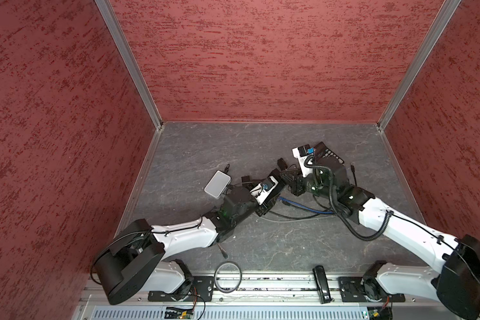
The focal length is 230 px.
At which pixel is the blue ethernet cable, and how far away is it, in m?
(295, 204), 0.947 m
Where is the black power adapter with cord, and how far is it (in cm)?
(233, 187), 98.5 cm
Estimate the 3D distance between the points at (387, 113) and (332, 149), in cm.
36.1
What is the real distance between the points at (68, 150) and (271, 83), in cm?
78.8
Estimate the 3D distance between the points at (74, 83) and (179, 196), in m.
0.526
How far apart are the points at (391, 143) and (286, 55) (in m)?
0.721
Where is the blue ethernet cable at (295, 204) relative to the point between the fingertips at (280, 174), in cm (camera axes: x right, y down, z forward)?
7.4, 14.0, 16.2
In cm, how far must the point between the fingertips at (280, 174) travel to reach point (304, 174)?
11.4
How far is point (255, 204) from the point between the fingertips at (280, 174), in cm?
13.2
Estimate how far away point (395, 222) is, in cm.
50.7
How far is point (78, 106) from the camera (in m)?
0.726
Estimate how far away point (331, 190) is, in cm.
60.0
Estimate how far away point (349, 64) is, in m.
1.009
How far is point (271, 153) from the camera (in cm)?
111.8
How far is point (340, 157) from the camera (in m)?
1.098
